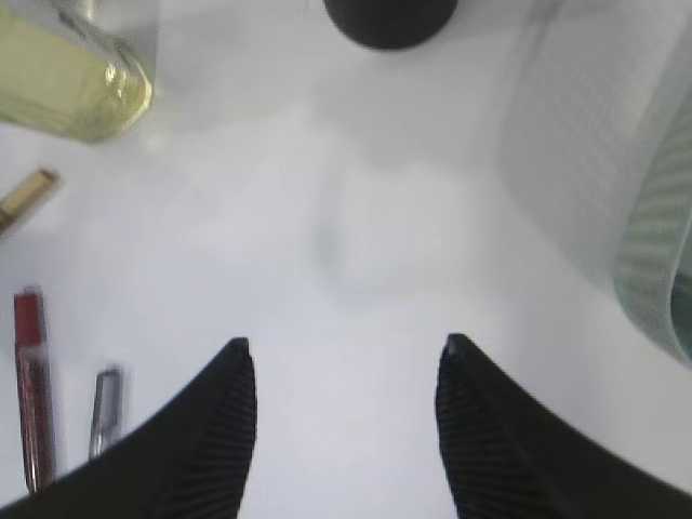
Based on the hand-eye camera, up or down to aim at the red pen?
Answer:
down
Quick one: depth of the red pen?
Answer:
12.5 in
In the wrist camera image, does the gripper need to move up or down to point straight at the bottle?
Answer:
up
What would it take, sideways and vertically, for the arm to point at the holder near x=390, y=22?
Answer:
right 1.1 in, up 2.4 in
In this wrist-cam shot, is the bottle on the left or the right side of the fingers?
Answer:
left
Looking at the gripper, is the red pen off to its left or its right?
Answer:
left
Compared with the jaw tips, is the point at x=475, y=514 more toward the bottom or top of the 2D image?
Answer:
bottom
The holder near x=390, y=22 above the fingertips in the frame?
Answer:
yes
